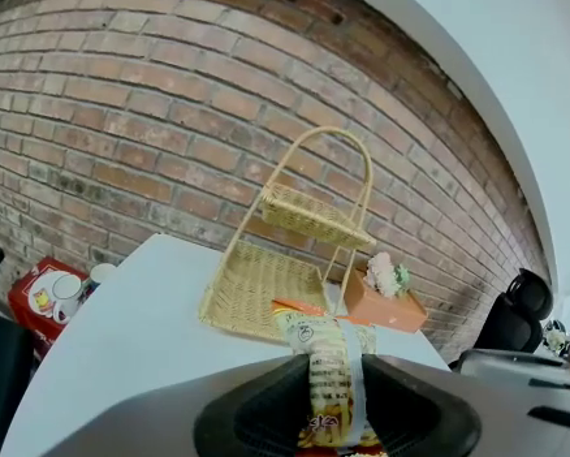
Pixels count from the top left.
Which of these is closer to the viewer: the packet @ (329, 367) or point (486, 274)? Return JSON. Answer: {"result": "packet @ (329, 367)"}
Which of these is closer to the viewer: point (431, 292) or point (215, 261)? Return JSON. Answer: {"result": "point (215, 261)"}
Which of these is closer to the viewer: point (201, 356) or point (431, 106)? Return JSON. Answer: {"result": "point (201, 356)"}
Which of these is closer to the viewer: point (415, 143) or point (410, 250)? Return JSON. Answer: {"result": "point (415, 143)"}
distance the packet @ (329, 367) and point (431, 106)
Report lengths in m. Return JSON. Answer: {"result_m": 0.646}
